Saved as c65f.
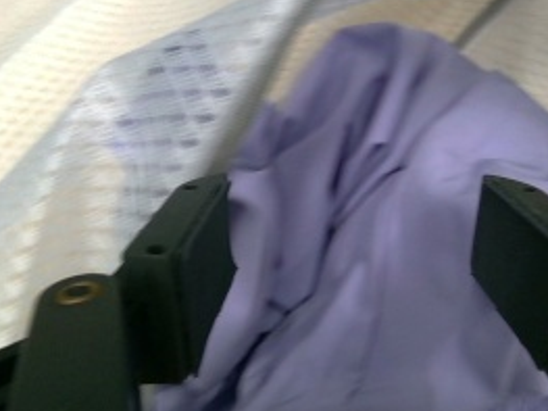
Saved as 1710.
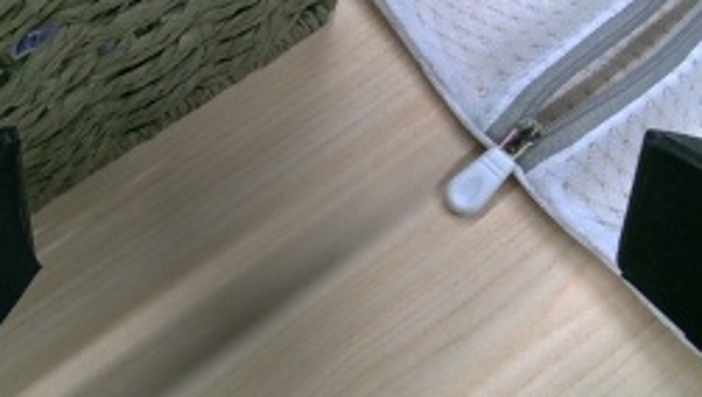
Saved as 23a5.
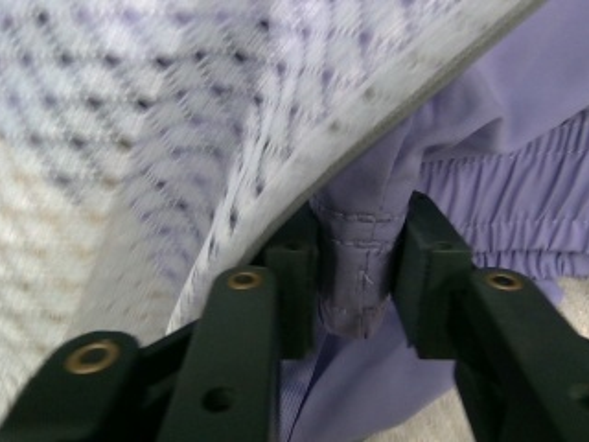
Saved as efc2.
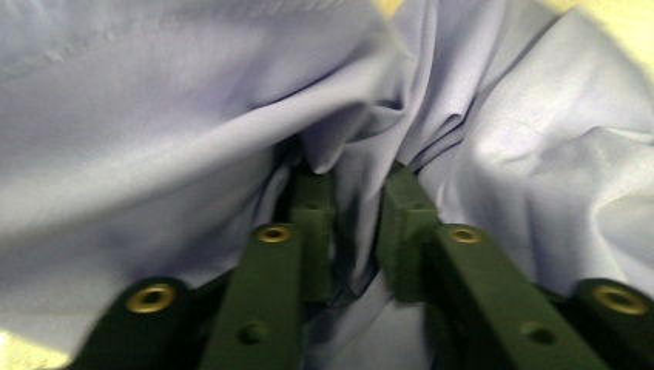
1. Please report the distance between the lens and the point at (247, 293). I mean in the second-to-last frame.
6.9 cm.
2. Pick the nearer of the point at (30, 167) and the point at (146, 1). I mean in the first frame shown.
The point at (30, 167).
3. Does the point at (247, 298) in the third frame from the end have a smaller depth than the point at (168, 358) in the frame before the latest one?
Nope.
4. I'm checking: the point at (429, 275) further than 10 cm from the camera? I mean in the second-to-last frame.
Nope.
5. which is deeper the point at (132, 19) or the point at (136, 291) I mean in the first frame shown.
The point at (132, 19).
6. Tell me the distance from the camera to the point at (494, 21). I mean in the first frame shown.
24.2 cm.
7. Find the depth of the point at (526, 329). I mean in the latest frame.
4.9 cm.
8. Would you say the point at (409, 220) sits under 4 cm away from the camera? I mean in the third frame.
Nope.
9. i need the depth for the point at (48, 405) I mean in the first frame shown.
5.2 cm.
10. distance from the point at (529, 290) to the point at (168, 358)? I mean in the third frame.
6.0 cm.
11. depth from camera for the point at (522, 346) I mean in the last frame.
4.6 cm.
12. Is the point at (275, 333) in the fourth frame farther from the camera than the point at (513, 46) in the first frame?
Nope.
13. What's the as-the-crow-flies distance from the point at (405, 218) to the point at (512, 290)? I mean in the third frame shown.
2.8 cm.
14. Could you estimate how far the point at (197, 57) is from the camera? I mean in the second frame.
13.6 cm.
